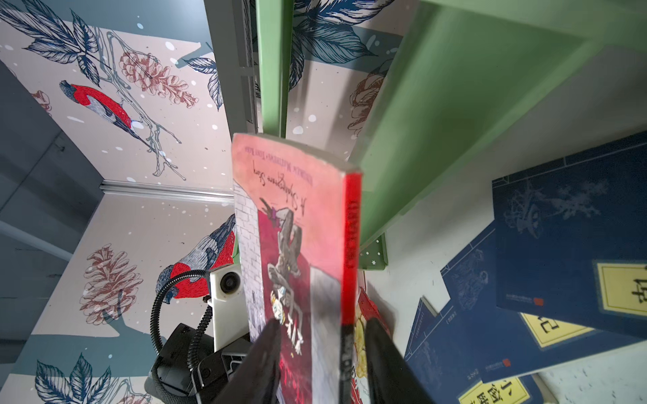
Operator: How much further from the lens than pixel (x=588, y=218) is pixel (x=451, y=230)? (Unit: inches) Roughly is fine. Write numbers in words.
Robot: Seven inches
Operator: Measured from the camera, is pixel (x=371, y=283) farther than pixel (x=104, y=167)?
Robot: Nope
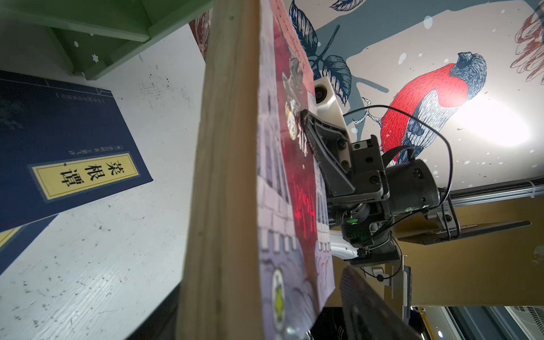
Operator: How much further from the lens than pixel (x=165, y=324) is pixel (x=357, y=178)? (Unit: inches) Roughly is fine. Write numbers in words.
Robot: Four inches
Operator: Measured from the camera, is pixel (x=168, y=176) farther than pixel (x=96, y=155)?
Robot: Yep
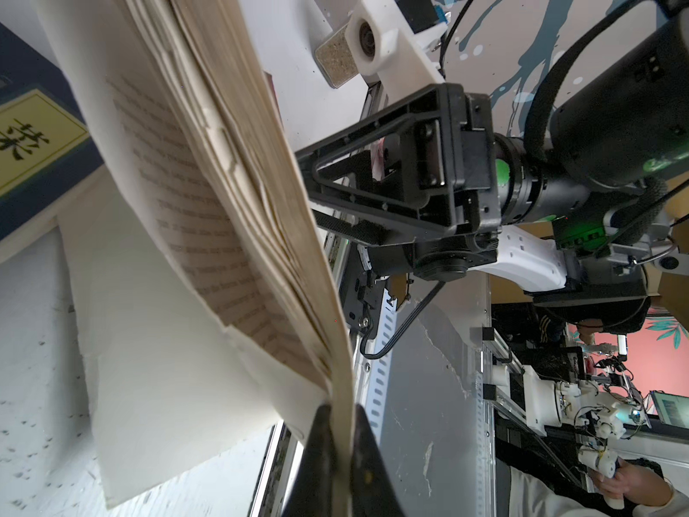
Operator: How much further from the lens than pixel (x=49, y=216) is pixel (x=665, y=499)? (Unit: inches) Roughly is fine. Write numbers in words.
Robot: Twenty-three inches
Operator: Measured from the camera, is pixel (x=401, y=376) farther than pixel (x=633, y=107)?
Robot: Yep
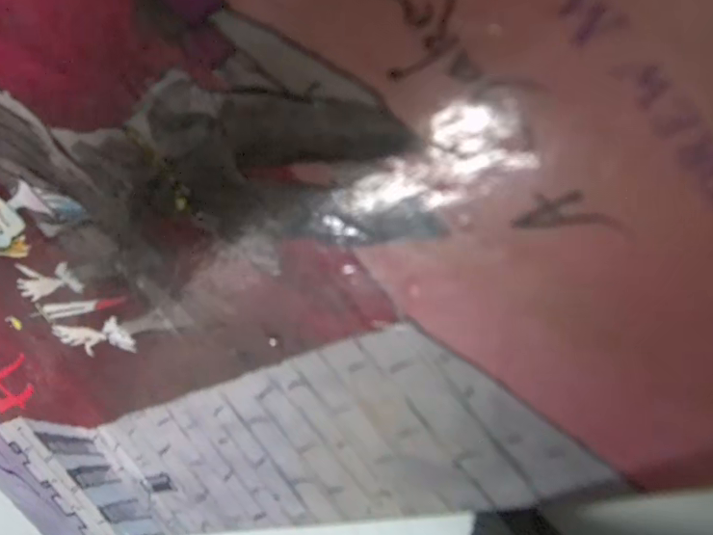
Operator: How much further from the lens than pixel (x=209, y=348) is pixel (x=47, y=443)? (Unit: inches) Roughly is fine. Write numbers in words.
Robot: Two inches
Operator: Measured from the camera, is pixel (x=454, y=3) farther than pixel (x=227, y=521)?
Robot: Nope
